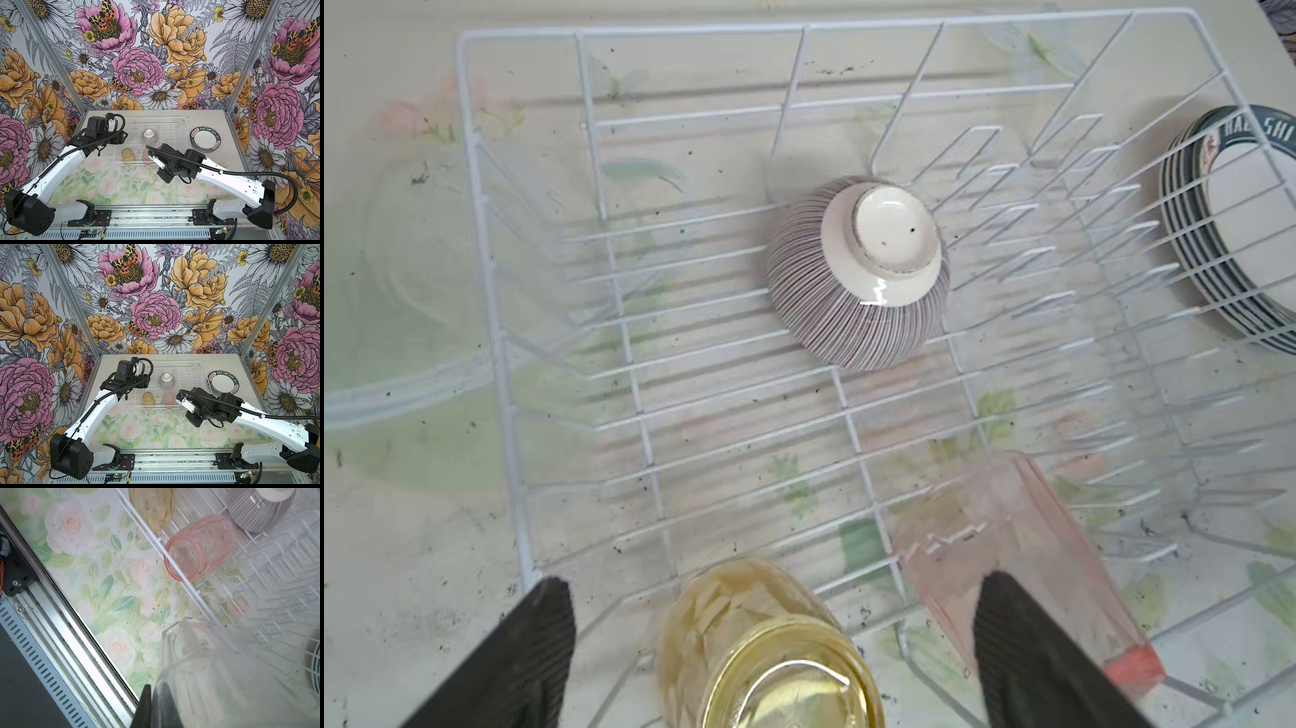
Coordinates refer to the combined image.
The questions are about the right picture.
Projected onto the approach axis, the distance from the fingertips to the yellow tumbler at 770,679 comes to 46 mm.
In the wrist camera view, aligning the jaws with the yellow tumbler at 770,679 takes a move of 1 mm left and 96 mm down.
